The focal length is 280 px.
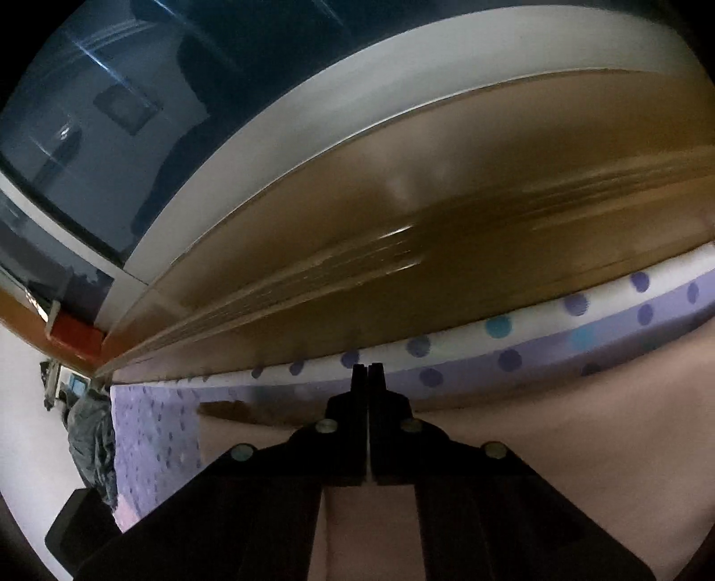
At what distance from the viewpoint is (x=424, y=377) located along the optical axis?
0.164m

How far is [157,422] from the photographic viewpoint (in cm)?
34.0

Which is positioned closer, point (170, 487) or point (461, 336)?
point (461, 336)

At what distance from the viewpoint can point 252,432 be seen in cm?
16.2

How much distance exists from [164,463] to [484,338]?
48.3 centimetres

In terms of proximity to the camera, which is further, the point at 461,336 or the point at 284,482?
the point at 461,336

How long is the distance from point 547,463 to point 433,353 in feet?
0.333

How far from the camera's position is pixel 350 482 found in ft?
0.209

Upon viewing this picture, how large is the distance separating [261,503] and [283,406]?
0.170 metres

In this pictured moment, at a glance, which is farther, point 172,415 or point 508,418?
point 172,415

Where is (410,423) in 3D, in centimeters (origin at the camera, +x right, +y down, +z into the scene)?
(1.7, 4.2, 8.5)

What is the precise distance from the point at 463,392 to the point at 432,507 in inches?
4.30

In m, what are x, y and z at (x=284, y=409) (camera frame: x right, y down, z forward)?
(-0.061, 0.092, 0.209)

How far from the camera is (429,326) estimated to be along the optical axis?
17.6 cm

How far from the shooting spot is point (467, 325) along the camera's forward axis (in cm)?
16.3

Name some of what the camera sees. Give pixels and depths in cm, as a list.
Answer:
- garment [558,424]: 10.7 cm

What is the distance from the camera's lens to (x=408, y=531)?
0.396 feet

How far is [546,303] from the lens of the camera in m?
0.139
